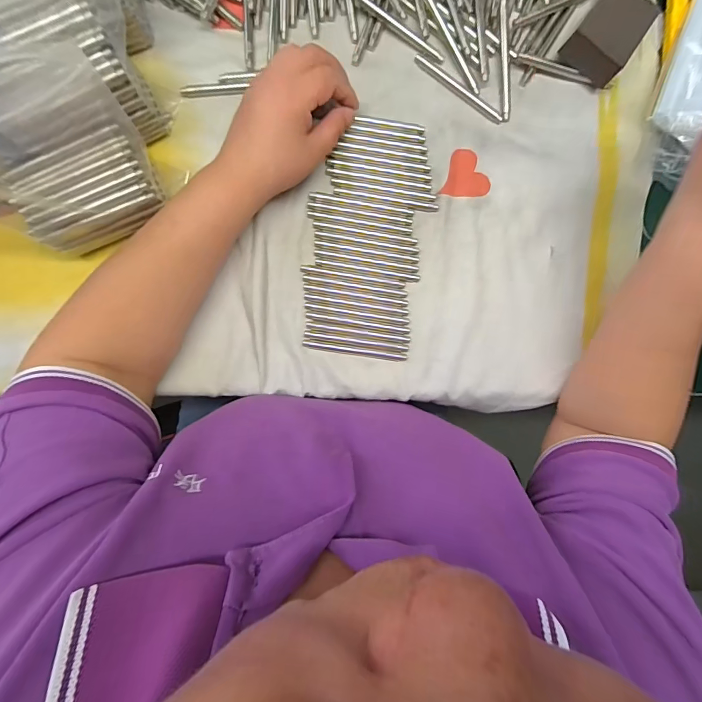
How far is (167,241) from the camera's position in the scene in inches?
11.64

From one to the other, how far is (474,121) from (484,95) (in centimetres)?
2.4

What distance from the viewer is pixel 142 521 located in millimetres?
216

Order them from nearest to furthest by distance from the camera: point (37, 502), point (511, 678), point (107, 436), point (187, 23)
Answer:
point (511, 678) → point (37, 502) → point (107, 436) → point (187, 23)

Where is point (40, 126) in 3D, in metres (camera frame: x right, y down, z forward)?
(-0.222, -0.160, 0.288)

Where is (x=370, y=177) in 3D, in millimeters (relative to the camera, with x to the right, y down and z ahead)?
(17, -154, 359)

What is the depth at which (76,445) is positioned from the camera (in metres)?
0.235

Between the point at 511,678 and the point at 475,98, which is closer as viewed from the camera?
the point at 511,678

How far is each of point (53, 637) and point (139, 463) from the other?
0.103 m

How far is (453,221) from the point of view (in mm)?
362

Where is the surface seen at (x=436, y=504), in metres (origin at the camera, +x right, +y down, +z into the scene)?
(0.057, 0.102, 0.269)

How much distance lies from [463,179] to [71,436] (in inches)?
14.04

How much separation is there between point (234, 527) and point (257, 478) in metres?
0.036

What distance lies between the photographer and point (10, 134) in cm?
27.7

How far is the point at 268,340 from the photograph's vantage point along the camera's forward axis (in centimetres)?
35.8

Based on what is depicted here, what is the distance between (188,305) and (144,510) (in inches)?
6.58

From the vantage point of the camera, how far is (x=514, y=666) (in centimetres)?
7.0

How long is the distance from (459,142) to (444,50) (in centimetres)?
7.9

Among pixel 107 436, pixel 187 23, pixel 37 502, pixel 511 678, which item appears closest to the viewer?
pixel 511 678

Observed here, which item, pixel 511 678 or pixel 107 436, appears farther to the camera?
pixel 107 436

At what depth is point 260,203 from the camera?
320mm

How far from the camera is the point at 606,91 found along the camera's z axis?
36.4cm
